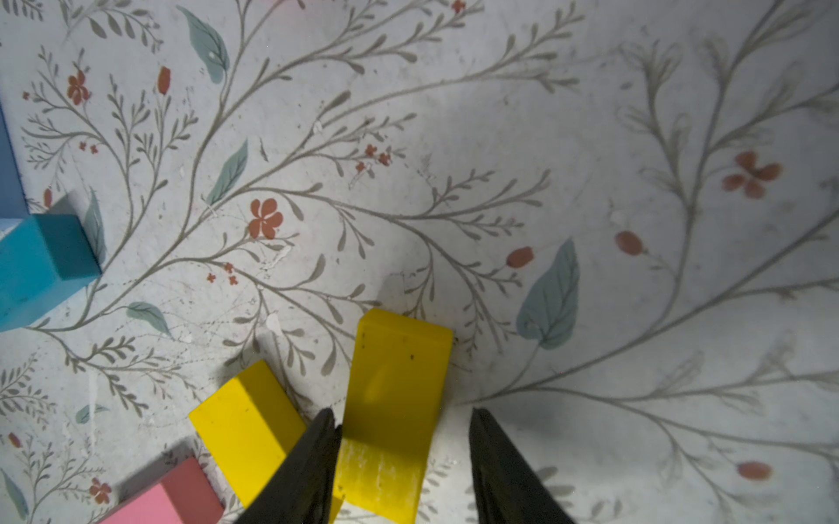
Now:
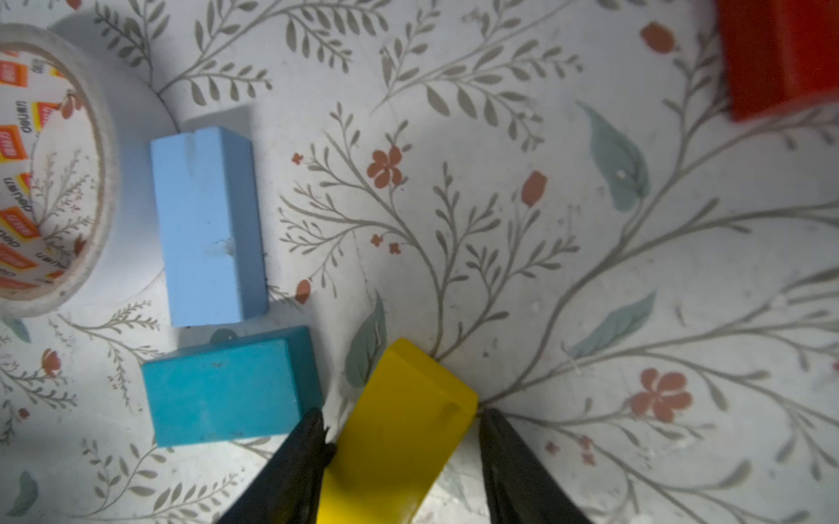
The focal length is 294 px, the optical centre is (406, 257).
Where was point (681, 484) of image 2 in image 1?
[289, 284]
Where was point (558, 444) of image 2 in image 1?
[214, 274]
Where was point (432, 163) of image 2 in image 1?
[103, 77]
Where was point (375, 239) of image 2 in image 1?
[81, 145]
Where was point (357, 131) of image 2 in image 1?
[56, 65]
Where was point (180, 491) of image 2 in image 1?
[5, 375]
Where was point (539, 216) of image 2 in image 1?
[171, 101]
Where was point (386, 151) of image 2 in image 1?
[75, 75]
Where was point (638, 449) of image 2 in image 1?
[259, 264]
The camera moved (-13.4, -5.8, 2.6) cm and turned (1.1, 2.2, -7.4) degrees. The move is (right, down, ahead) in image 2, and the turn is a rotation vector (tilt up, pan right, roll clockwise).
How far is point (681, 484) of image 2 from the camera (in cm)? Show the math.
Match in image 1: (289, 284)
Lens distortion: small, but non-square pixels can throw off triangulation
Depth ≈ 8.8 cm
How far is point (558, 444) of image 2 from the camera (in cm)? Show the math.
Match in image 1: (214, 274)
Lens distortion: small, but non-square pixels can throw off triangulation
Depth ≈ 9.4 cm
